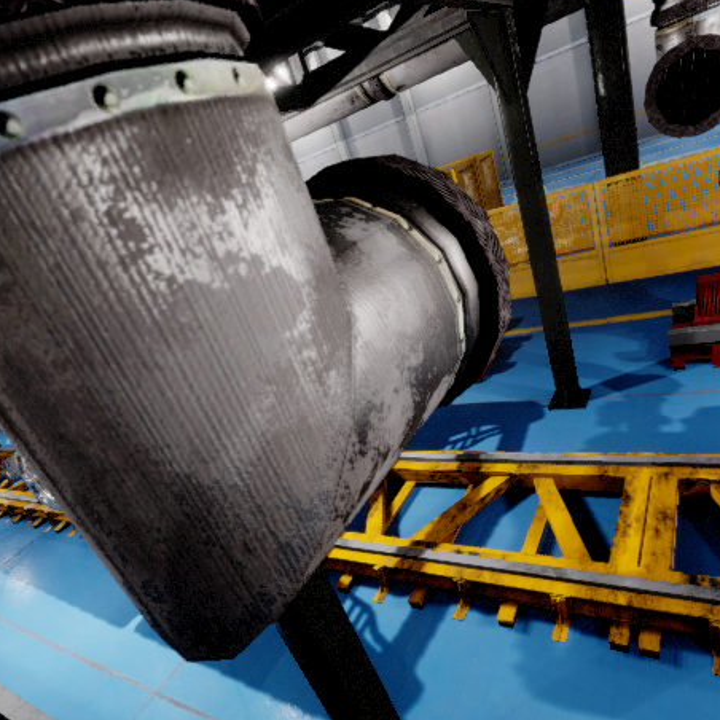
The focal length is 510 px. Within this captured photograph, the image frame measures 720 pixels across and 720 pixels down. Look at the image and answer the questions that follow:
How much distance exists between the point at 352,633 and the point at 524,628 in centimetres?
160

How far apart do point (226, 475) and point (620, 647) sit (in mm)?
2964

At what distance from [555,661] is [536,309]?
6.01 metres

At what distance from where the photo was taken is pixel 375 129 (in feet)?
85.0

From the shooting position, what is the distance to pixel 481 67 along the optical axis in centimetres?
440

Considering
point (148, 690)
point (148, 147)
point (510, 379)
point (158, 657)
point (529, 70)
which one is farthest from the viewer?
point (510, 379)

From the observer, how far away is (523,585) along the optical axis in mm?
2992

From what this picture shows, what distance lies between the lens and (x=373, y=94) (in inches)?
202

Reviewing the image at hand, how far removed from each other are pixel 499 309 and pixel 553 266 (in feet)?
12.9

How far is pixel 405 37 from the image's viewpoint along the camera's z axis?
4.57 meters

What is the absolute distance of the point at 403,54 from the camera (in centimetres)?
461

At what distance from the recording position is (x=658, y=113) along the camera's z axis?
12.3ft

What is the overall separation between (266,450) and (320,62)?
2888 cm

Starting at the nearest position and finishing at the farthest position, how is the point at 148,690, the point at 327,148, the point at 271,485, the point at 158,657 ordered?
the point at 271,485 → the point at 148,690 → the point at 158,657 → the point at 327,148

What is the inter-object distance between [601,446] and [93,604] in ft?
16.3

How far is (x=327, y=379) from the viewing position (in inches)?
24.9

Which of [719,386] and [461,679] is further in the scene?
[719,386]

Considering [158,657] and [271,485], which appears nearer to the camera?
[271,485]

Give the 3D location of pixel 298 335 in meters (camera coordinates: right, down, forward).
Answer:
(-0.07, -0.02, 0.60)

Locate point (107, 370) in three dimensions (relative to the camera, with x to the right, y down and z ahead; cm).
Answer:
(-25, 1, 52)

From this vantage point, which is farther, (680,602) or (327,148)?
(327,148)

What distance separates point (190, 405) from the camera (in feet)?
1.77

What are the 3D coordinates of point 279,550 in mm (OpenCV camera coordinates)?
(-99, 237, 610)
